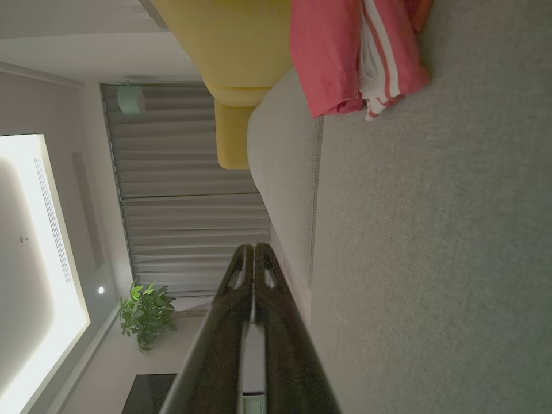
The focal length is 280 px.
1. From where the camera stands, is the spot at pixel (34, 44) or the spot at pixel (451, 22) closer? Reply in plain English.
Going with the spot at pixel (451, 22).
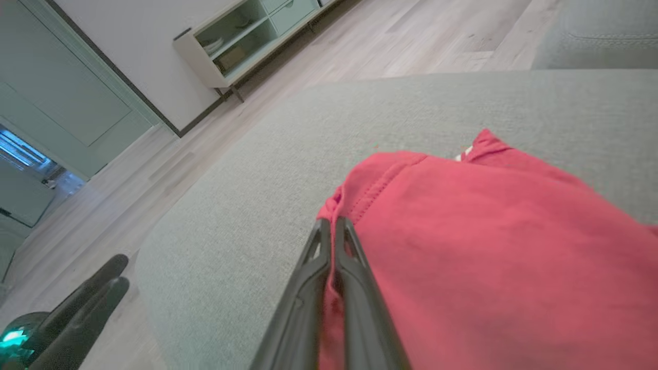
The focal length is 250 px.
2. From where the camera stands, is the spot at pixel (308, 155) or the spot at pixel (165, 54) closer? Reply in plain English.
Going with the spot at pixel (308, 155).
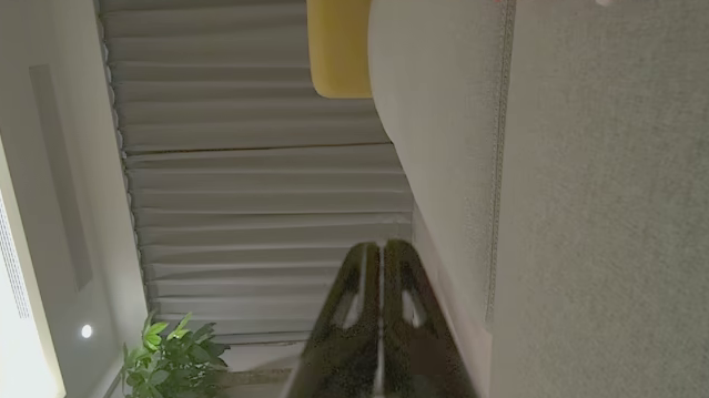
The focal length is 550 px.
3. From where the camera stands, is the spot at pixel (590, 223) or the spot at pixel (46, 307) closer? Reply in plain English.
Going with the spot at pixel (590, 223).
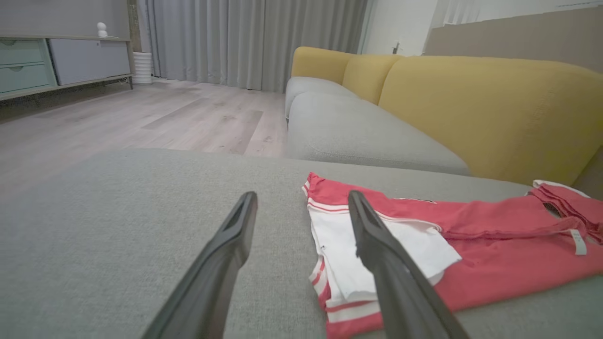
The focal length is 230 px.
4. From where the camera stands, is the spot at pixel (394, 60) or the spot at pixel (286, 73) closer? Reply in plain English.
Going with the spot at pixel (394, 60).
